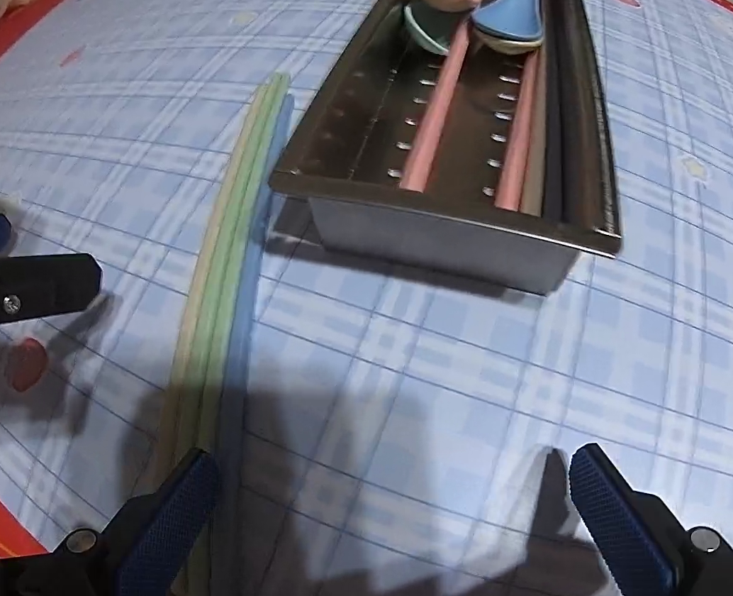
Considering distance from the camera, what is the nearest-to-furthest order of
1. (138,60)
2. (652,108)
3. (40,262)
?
(40,262), (652,108), (138,60)

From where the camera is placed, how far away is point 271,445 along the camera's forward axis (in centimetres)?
12.3

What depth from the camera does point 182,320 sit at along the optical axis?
0.145m

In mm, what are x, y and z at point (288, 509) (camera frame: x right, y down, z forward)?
(-23, 61, 114)

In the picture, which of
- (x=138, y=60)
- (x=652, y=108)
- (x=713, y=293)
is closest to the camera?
(x=713, y=293)

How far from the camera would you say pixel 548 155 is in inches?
6.21

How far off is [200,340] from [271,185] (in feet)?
0.182

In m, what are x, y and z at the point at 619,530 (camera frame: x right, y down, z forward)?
(0.054, 0.049, 0.072)

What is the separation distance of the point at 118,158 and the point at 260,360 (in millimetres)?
142

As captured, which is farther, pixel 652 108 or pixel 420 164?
pixel 652 108

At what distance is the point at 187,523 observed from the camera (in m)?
0.089

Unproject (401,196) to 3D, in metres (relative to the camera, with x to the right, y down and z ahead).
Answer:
(0.009, -0.026, 0.110)

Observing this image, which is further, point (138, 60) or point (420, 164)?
point (138, 60)

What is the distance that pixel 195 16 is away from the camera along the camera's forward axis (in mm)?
258

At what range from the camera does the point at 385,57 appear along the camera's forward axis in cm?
17.2

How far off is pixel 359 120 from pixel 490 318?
3.53 inches

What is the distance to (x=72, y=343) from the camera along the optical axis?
0.477ft

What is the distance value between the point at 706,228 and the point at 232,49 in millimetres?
269

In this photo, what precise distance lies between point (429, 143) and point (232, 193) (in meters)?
0.077

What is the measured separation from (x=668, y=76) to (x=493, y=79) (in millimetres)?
126

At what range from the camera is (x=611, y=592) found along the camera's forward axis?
3.63 inches

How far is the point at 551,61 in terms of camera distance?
189mm
